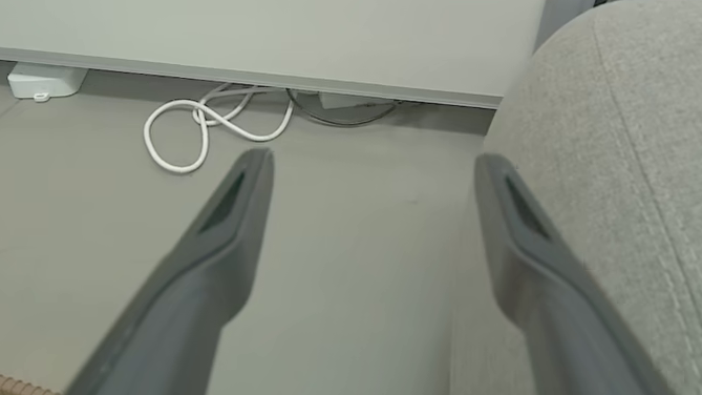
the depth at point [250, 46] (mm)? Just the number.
664
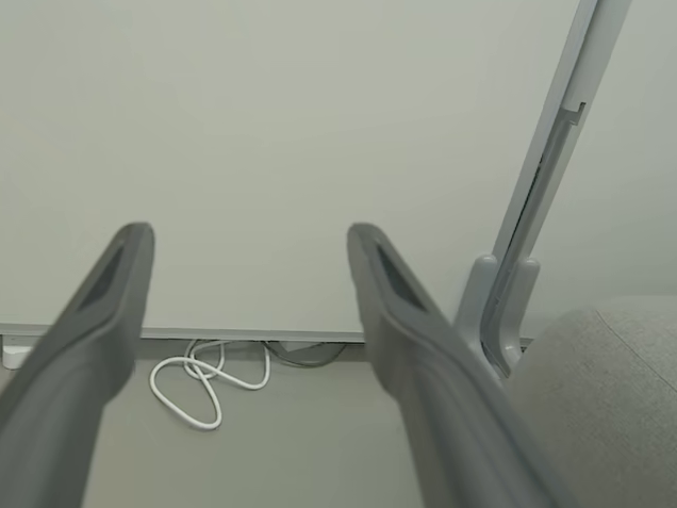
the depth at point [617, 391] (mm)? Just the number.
531
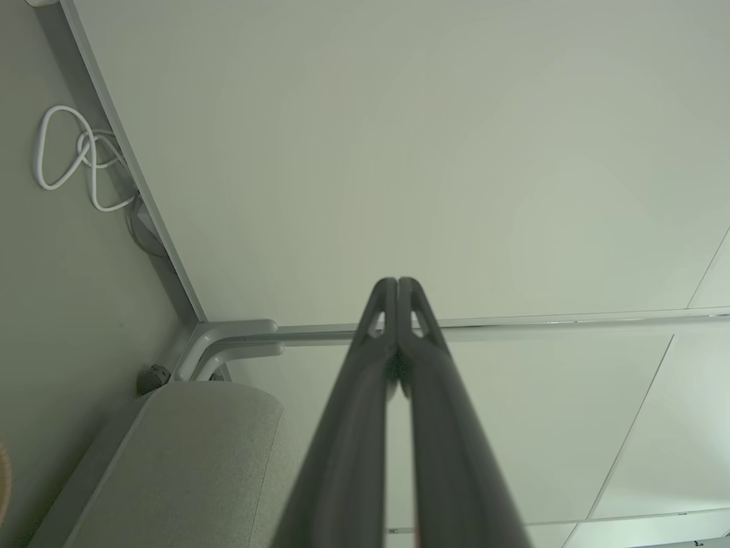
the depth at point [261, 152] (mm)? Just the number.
678
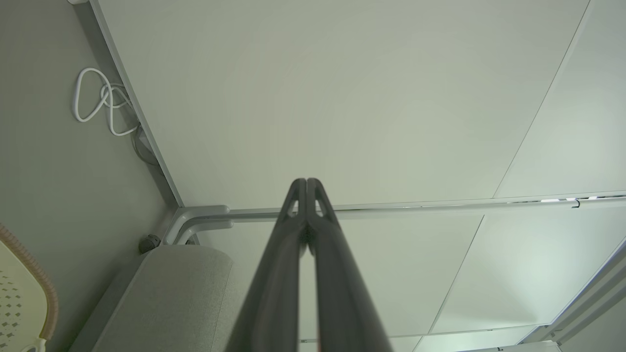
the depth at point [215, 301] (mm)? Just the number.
531
